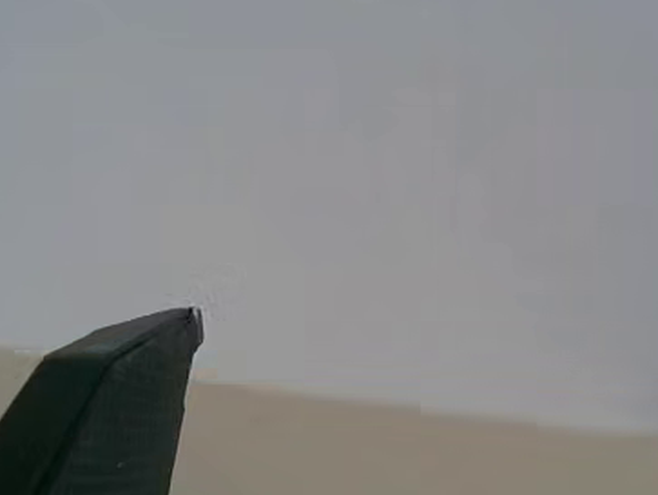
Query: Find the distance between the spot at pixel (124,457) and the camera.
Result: Roughly 3.1 inches
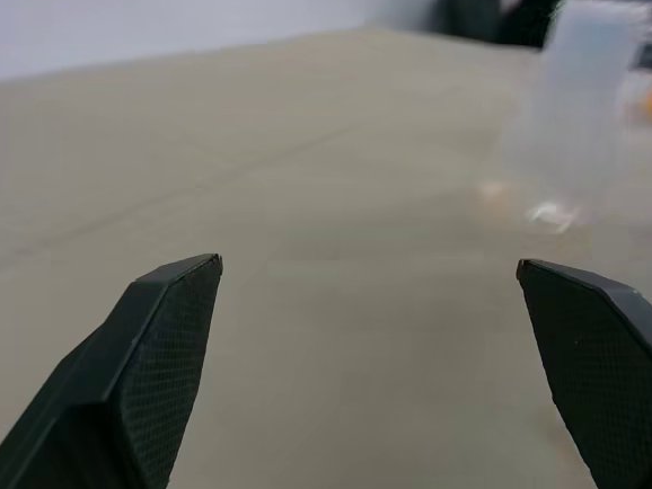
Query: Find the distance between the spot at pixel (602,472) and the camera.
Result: Roughly 2.7 inches
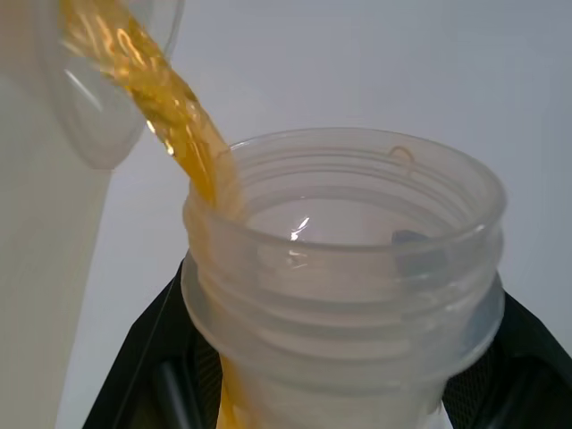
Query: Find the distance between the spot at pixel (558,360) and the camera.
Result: Roughly 2.4 inches
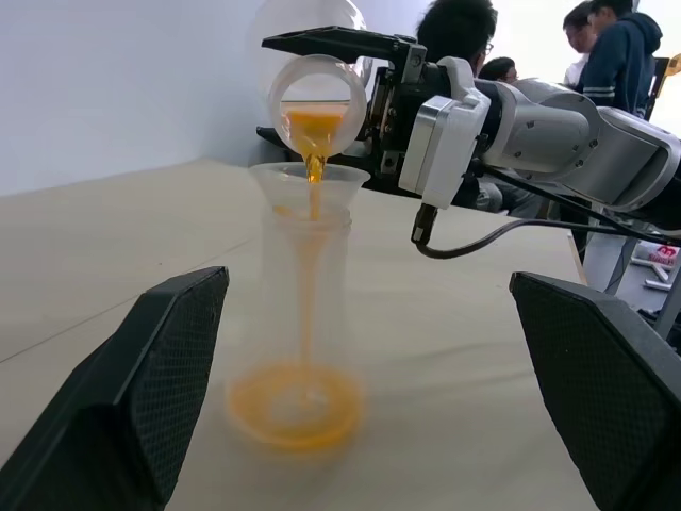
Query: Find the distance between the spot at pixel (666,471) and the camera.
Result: Roughly 2.4 inches
